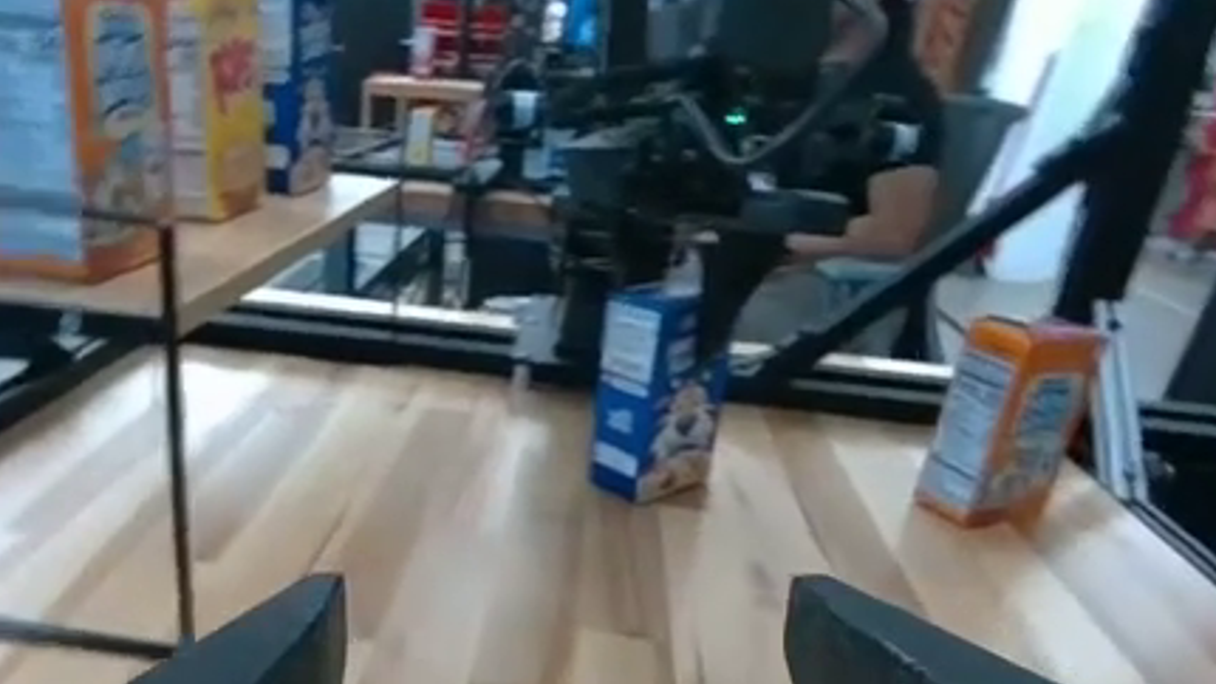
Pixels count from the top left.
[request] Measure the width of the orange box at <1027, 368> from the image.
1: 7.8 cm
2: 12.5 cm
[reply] 1
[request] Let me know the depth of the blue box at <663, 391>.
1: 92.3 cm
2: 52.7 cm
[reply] 2
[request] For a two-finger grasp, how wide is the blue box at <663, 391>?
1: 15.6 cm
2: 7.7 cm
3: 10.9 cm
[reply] 2
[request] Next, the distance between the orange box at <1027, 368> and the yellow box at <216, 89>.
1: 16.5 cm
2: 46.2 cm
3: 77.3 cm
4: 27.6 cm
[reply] 2
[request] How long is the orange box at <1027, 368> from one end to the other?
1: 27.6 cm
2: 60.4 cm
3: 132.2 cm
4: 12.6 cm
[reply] 4
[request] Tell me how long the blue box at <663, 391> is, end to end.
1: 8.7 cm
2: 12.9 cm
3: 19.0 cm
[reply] 2
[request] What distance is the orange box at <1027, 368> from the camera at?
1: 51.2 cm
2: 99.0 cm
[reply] 1
